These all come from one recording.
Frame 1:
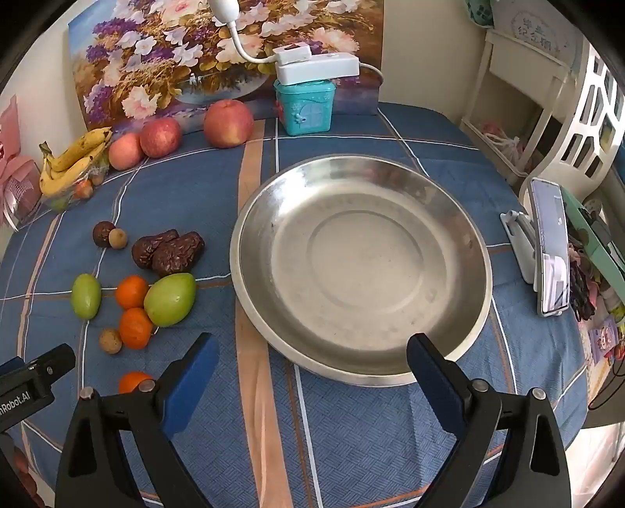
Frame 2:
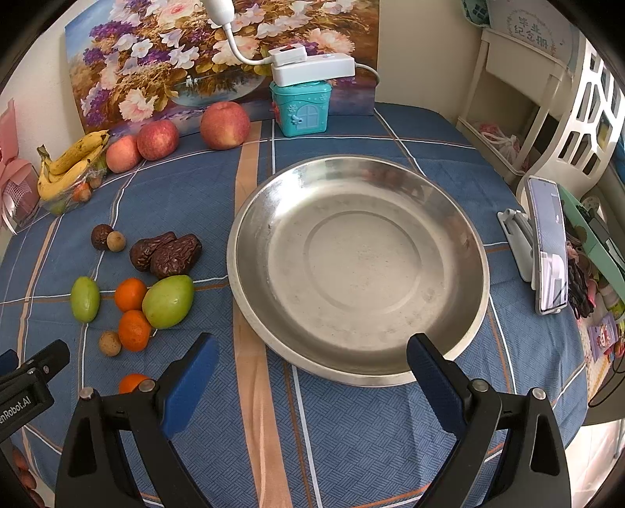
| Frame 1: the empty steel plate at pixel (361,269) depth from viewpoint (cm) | 21.4 |
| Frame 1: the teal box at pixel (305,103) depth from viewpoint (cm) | 28.1 |
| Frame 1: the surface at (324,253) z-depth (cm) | 22.2 |
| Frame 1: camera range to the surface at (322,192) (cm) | 25.4 |
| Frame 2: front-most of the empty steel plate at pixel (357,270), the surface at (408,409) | surface at (408,409) |
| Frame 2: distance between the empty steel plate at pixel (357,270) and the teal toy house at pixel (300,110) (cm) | 24.8 |
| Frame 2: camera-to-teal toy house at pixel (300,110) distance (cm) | 29.1 |
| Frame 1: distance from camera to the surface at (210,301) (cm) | 19.6 |
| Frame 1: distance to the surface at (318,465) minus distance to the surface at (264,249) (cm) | -8.2 |
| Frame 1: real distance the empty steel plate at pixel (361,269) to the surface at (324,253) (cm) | 3.8 |
